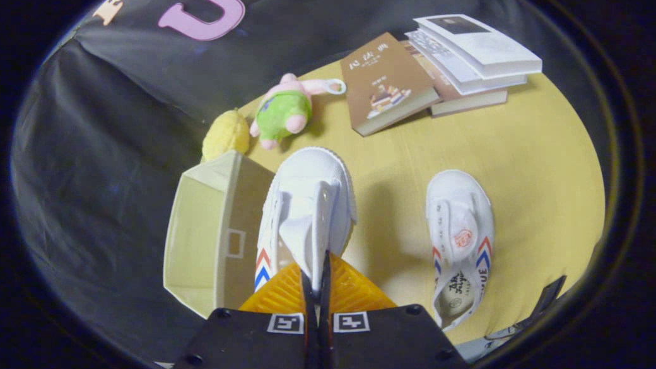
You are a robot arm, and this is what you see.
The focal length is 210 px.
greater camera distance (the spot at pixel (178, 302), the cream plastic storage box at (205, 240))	spot at pixel (178, 302)
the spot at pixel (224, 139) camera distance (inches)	19.5
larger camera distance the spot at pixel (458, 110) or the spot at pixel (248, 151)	spot at pixel (248, 151)
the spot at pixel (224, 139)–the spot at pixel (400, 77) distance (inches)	17.9
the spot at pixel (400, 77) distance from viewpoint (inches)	11.8
